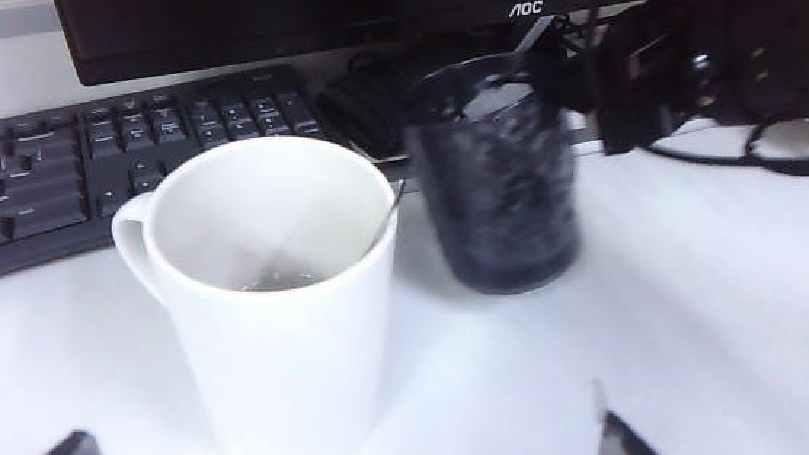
A scanner reads this picture one horizontal line at a time, beginning with the bottom line. Which of the black cup seen at (488, 144) or the white cup seen at (284, 362) does it reach first?
the white cup
If someone viewed this photo upside down, would the white cup seen at (284, 362) look higher than the black cup seen at (488, 144) to them?
yes
Splitting the image down the middle and listing items per half, on which half's list, left or right, does the keyboard seen at (28, 188) not appear?
right
